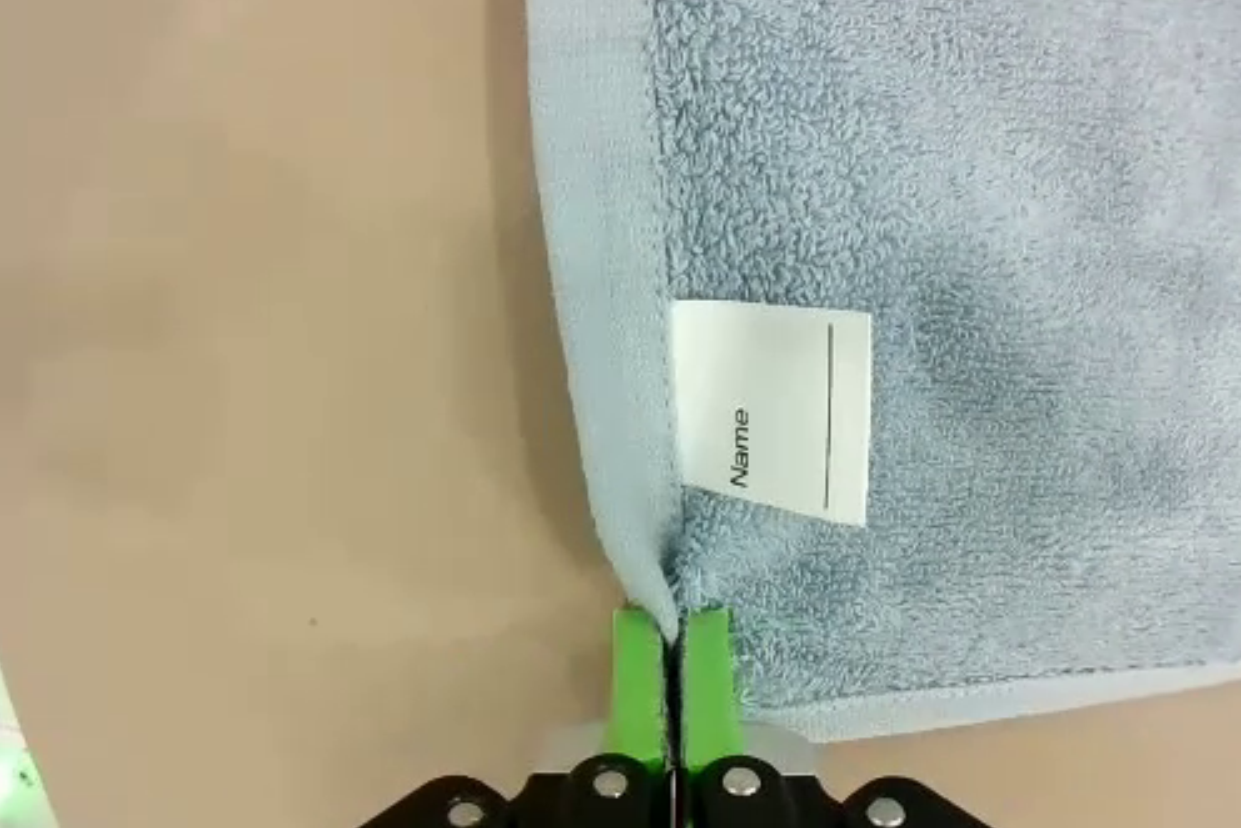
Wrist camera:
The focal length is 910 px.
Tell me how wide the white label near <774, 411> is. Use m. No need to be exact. roughly 0.03m
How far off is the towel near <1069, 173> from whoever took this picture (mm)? Estimated at 136mm.
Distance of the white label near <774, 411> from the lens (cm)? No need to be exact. Looks like 14cm.
